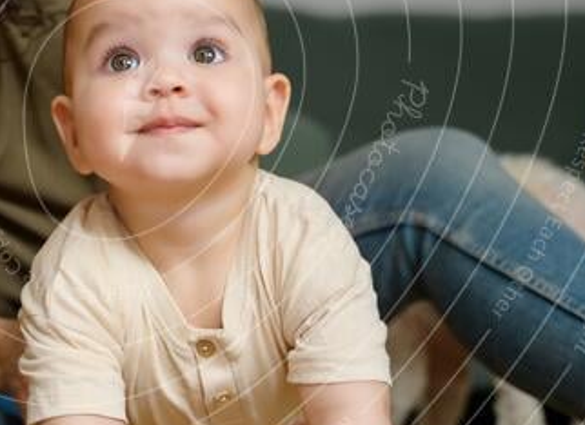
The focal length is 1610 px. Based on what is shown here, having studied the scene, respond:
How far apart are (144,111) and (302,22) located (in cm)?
79

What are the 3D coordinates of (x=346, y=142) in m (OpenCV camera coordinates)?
(0.05, -0.06, 1.38)

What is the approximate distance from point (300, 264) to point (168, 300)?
6 centimetres

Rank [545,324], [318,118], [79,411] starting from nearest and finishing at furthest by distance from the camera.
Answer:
[79,411]
[545,324]
[318,118]

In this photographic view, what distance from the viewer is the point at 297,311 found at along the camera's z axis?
74 cm

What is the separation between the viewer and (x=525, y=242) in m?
0.87

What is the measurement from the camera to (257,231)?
0.75 m

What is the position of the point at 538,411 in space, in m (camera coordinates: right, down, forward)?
(0.18, 0.14, 1.19)

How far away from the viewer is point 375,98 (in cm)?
151

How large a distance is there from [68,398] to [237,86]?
160 millimetres

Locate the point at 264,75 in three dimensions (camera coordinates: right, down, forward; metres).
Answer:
(-0.01, -0.06, 0.74)

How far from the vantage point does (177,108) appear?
71cm

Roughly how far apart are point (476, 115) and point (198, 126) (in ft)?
3.52

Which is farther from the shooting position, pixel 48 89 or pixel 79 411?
pixel 48 89

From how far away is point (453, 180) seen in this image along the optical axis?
2.87 ft

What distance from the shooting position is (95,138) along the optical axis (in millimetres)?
725

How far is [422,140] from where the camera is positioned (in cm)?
89

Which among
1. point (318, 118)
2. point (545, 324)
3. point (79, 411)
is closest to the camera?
point (79, 411)

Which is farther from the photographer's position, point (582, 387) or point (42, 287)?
point (582, 387)

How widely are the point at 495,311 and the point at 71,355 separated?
0.84ft

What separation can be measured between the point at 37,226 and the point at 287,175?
173 millimetres

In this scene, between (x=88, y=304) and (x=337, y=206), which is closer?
(x=88, y=304)

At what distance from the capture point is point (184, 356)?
0.75m
